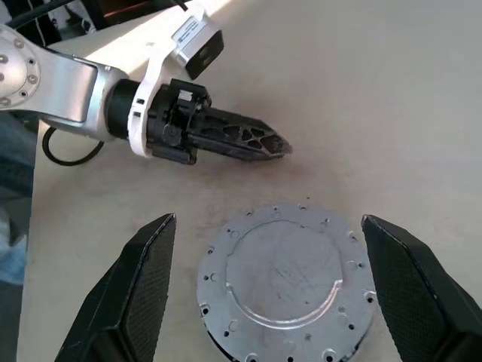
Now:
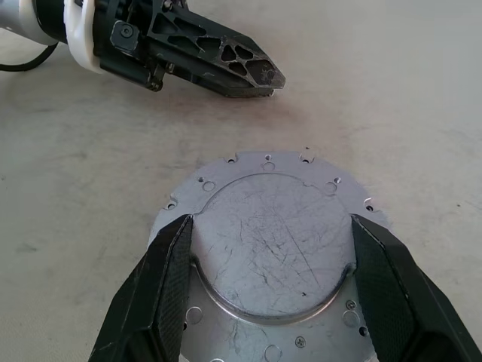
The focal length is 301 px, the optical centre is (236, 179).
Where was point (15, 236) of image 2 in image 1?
hidden
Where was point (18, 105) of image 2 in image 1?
[81, 190]
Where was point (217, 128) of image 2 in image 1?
[236, 192]
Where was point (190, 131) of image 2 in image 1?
[215, 197]
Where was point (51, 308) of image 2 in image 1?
hidden
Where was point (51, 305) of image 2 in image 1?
hidden
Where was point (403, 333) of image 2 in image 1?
on the gripper
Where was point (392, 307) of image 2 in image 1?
on the gripper
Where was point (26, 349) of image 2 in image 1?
out of view
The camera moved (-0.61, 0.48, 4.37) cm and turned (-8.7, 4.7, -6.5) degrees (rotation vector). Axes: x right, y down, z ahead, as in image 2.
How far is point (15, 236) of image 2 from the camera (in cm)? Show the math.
Same point in image 1: hidden, so can't triangulate
Depth by eye: about 14.0 cm
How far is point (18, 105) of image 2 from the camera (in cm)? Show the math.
Same point in image 1: (81, 190)
Lens distortion: small
Corrected for the turn = (81, 190) rotated by (8.7, -4.7, 6.5) degrees = (49, 123)
Shift in x = 49 - 18 = 31 px
Pixels from centre = 49 - 236 = -187 px
Depth = (focal length * move right - pixels from centre * move ahead) / shift = (301 * (-0.61) - (-187) * 4.37) / 31 = (-183.61 - (-817.19)) / 31 = 633.58 / 31 = 20.4 cm
